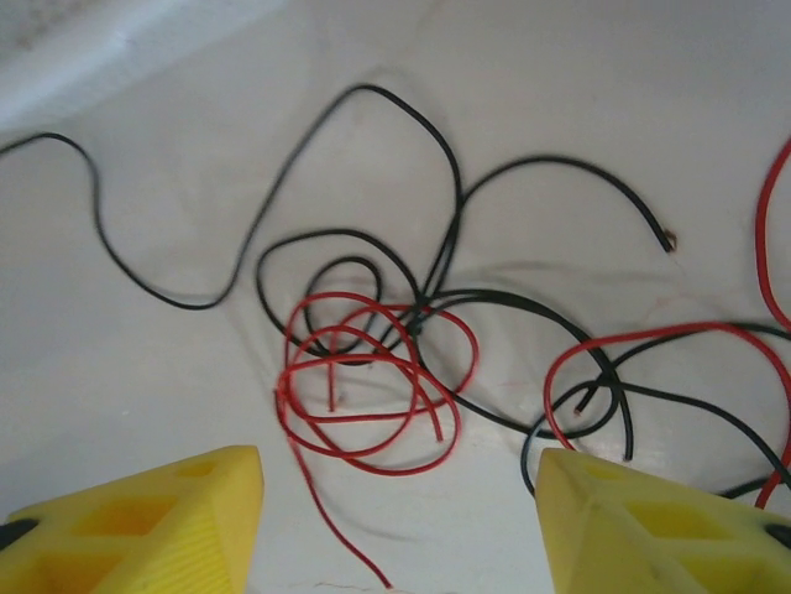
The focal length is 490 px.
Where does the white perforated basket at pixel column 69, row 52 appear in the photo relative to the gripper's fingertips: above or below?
Above
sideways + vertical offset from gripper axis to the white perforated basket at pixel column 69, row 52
Left by 11.0 centimeters / up by 7.3 centimeters
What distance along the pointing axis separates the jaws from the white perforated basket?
10.9 centimeters
